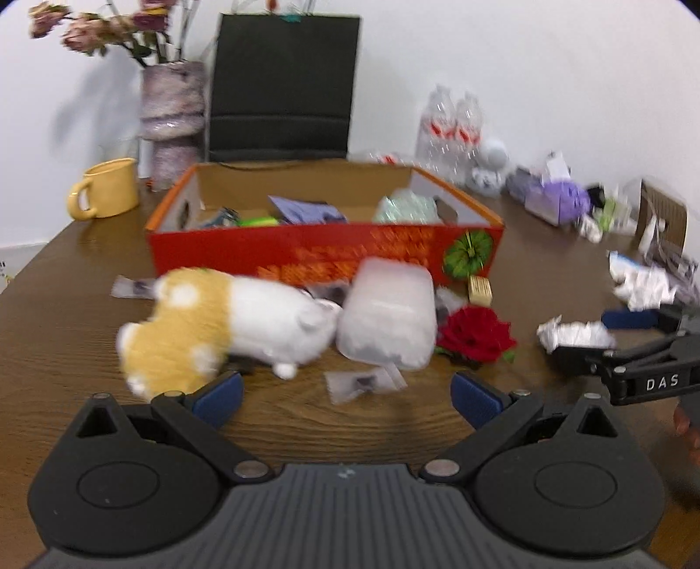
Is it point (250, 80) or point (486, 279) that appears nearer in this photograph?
point (486, 279)

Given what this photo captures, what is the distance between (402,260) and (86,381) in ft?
0.93

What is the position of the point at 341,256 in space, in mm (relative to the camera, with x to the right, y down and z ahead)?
(-5, -31, 273)

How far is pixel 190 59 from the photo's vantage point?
19.07 inches

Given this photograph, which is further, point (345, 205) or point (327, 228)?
point (345, 205)

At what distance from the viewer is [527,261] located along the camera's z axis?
41.0 centimetres

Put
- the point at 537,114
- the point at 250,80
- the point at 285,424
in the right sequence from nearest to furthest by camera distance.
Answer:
the point at 285,424
the point at 250,80
the point at 537,114

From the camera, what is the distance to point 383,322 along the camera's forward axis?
0.703 ft

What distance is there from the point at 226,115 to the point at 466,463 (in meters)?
0.59

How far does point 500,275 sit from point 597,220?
618 mm

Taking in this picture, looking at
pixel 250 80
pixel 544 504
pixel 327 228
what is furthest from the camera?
pixel 250 80

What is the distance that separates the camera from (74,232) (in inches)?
14.36

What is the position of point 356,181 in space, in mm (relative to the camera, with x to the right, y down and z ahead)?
(12, -167, 466)

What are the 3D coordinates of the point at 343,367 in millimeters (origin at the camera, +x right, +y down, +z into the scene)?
(-4, 51, 224)

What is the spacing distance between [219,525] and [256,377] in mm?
173

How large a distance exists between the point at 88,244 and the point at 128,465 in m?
0.43

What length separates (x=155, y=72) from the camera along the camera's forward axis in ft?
1.30

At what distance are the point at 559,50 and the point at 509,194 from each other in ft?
1.49

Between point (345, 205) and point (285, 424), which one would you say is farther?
point (345, 205)

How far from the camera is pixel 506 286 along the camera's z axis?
1.130 feet

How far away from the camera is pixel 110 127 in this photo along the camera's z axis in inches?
20.62

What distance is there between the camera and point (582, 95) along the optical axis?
1.996 ft

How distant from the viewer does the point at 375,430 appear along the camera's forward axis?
184mm
